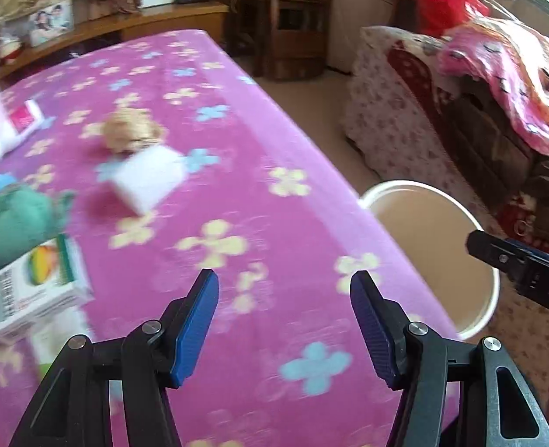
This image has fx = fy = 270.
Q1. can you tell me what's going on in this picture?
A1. black gripper fingers are over a table with a purple-pink floral cloth and a few small items on the left, with a cream tub and a fabric-covered seat off to the right.

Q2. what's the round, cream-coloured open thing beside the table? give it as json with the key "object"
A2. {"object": "plastic tub"}

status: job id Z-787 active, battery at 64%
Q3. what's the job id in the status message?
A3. it's Z-787

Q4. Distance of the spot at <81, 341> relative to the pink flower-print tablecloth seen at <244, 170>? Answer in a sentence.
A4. The distance is about 21.2 centimetres.

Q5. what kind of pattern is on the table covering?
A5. it has a print of scattered flowers in pale yellow and blue.

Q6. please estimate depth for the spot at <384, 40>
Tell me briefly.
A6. Close to 62.5 centimetres.

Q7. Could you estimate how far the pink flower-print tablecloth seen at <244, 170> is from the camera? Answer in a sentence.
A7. The camera is 25.5 centimetres from the pink flower-print tablecloth seen at <244, 170>.

